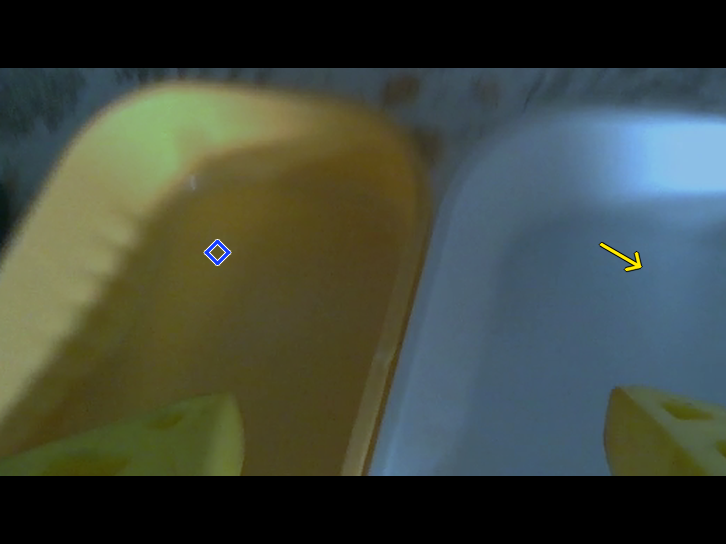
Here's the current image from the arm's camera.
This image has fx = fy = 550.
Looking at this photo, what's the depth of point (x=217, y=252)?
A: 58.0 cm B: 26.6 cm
B: 26.6 cm
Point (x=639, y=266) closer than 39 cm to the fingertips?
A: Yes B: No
A: Yes
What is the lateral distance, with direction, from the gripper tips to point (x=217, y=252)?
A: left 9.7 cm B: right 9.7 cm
A: left 9.7 cm
